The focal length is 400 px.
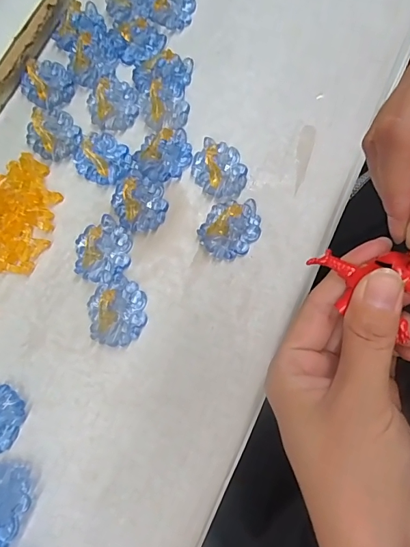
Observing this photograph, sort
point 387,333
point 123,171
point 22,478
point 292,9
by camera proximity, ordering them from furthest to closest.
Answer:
point 292,9 > point 123,171 > point 22,478 > point 387,333

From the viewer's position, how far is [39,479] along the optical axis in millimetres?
199

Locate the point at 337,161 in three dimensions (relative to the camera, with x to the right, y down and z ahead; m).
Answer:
(0.080, -0.067, 0.240)

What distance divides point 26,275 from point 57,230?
1.21 inches

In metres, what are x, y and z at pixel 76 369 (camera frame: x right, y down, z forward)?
(-0.067, 0.051, 0.210)

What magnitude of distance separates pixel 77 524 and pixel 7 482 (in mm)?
39

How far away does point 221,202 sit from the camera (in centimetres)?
23.1

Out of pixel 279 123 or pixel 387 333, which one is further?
pixel 279 123

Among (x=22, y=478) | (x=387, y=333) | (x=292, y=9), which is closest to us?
(x=387, y=333)

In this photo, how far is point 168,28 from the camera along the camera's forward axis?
0.264 m

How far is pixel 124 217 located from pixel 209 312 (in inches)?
2.86

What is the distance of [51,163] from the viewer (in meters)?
0.243

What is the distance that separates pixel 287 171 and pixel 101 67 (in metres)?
0.137

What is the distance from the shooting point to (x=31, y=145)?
0.244m

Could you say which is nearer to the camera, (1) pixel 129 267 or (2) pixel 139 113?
(1) pixel 129 267

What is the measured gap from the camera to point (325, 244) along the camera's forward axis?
22.6cm

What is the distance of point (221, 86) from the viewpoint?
0.256 m

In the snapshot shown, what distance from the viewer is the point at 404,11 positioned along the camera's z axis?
10.59 inches

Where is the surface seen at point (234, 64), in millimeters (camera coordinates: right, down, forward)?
(19, -135, 259)

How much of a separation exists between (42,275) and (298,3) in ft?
0.810

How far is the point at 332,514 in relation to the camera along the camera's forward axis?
142 millimetres

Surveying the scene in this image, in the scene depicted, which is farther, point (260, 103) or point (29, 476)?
point (260, 103)

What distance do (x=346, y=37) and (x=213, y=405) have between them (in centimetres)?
24.8
